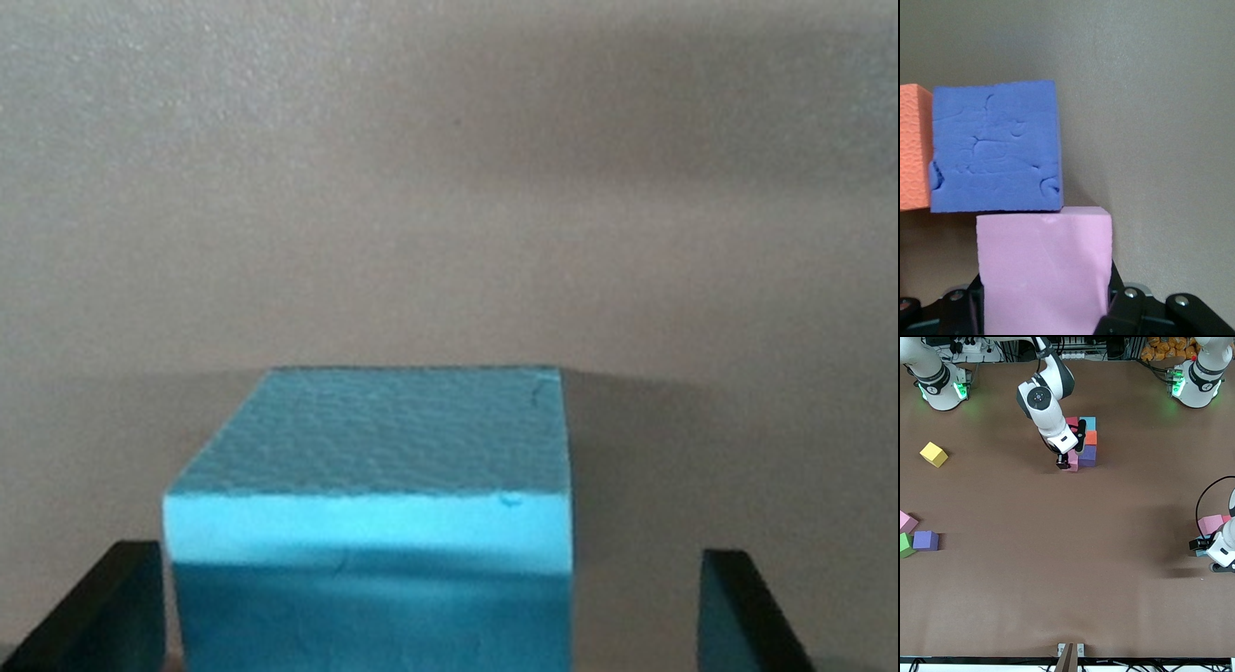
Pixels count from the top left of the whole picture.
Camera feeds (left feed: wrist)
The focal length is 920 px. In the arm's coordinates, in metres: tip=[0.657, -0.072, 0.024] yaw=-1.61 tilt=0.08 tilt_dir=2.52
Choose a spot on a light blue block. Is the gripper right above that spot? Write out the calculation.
Light blue block: pixel (371, 597)
Going straight down, the gripper lands at: (433, 595)
Error right in the picture ≈ -0.006 m
Error up in the picture ≈ 0.017 m
Picture right, in the arm's axes = (cos(yaw), sin(yaw)) = (cos(-1.61), sin(-1.61)) = (-0.039, -0.999)
Picture up, in the arm's axes = (-sin(yaw), cos(yaw)) = (0.999, -0.039)
Move = error right × picture right + error up × picture up = -0.006 × (-0.039, -0.999) + 0.017 × (0.999, -0.039) = (0.017, 0.005) m
Target = tip + move = (0.657, -0.072) + (0.017, 0.005) = (0.674, -0.067) m
Distance to move = √(0.017² + 0.005²) = 0.018 m
Lined up (within 0.02 m)? 0.018 < 0.02, so yes
